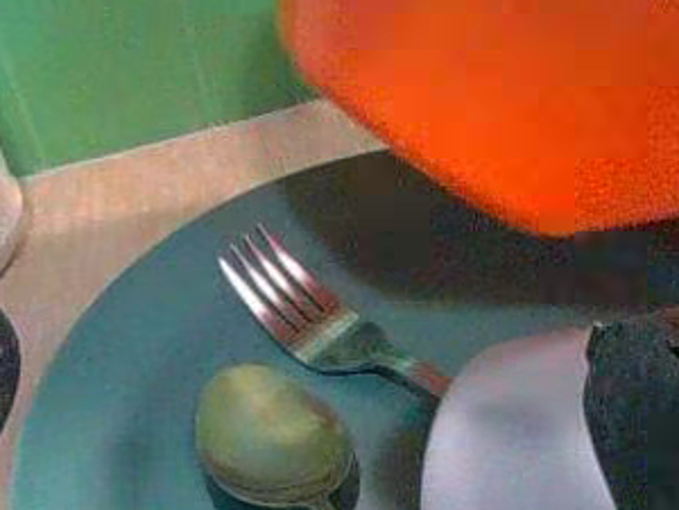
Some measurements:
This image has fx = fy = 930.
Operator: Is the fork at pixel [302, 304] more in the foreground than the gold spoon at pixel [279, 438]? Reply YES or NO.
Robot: NO
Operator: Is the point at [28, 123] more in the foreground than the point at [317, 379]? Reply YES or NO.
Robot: NO
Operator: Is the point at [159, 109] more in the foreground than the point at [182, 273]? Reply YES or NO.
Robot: NO
